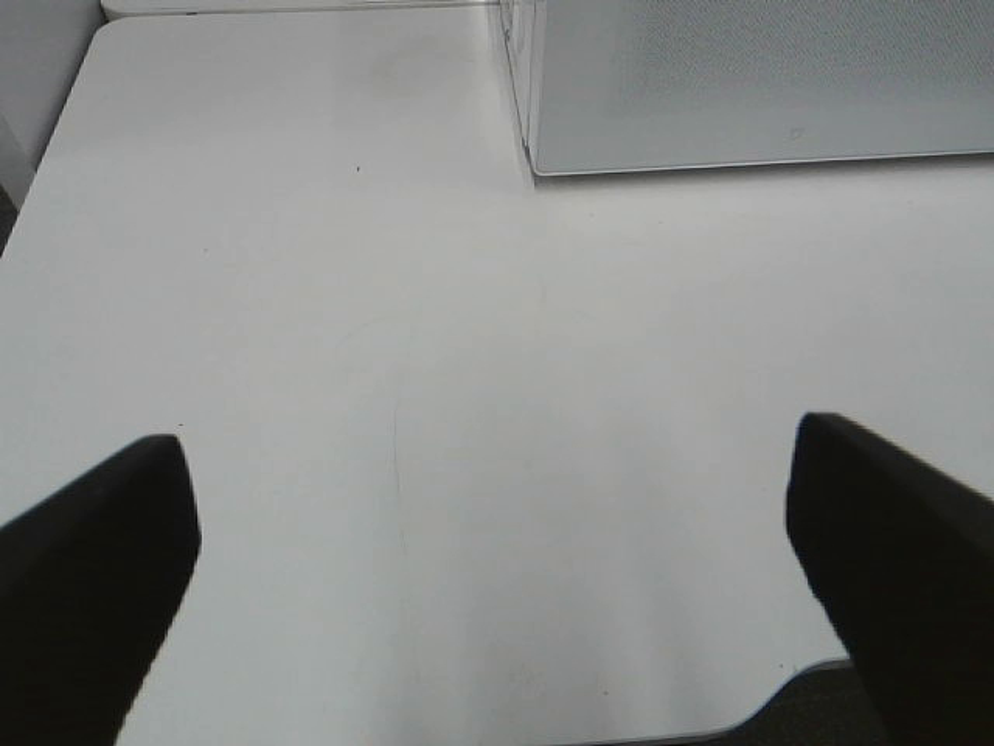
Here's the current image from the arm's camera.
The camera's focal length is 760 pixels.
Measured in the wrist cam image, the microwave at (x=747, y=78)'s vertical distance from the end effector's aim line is 54 millimetres up.
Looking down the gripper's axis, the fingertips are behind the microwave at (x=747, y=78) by 388 millimetres.
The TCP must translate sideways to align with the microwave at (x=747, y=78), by 159 millimetres right.
